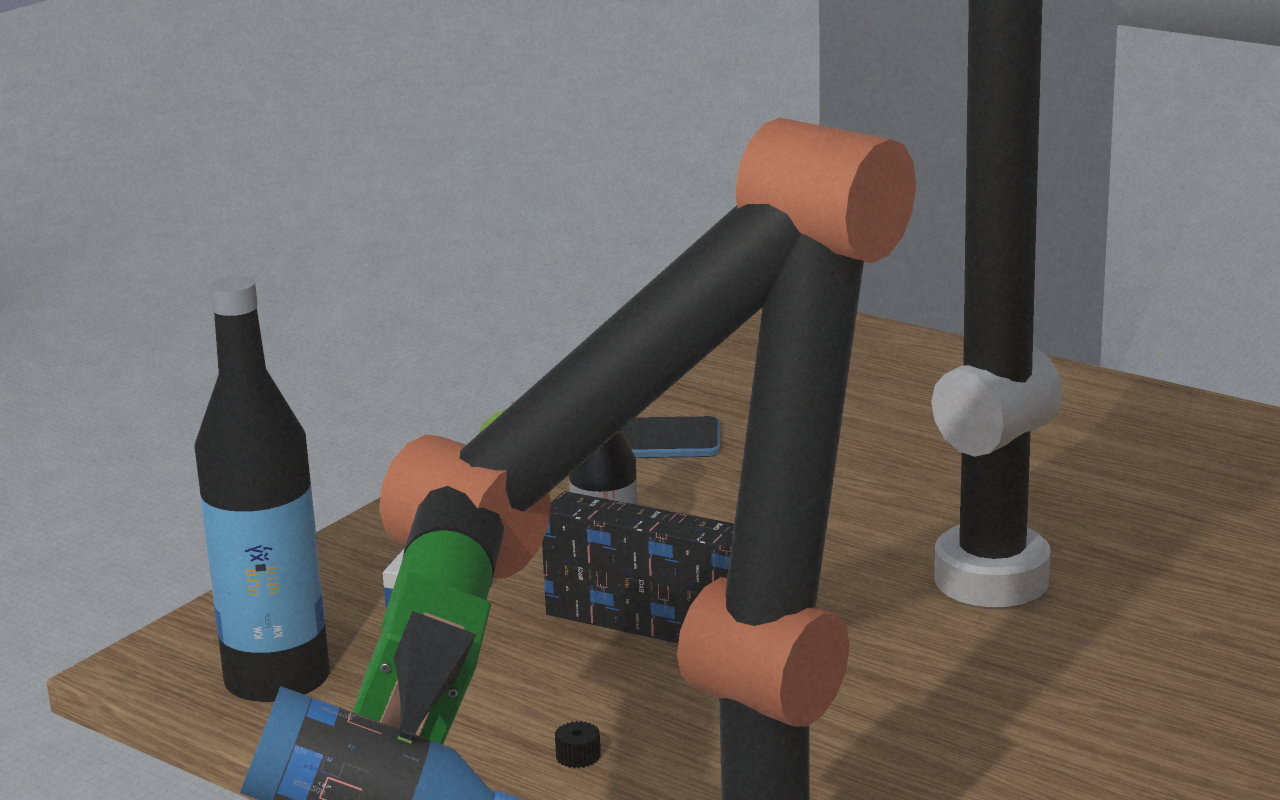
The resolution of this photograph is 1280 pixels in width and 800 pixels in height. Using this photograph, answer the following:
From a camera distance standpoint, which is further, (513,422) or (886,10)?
(886,10)

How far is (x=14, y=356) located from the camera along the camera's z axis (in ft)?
14.031

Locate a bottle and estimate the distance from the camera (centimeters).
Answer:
[258, 515], 155.0 centimeters

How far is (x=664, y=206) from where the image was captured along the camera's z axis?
4942 millimetres

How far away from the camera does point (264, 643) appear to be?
1.589 meters

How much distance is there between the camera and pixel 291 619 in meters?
1.589

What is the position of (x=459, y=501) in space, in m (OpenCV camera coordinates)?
(-0.099, 0.056, 1.252)

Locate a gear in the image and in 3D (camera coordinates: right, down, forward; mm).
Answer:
(577,744), at (-41, 228, 1509)

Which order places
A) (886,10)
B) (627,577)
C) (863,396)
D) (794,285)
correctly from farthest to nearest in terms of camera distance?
(886,10) → (863,396) → (627,577) → (794,285)

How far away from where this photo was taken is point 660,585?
165.0 centimetres

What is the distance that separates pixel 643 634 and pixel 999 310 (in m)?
0.350

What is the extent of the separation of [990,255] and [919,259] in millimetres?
1972

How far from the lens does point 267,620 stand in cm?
158.2

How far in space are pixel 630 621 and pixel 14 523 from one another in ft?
7.178

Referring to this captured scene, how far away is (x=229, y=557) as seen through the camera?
156.6 centimetres

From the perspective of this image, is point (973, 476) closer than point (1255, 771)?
No

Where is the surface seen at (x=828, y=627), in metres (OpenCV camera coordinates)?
(0.105, 0.126, 1.265)

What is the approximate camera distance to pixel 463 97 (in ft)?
18.954

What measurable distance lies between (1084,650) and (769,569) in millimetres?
466
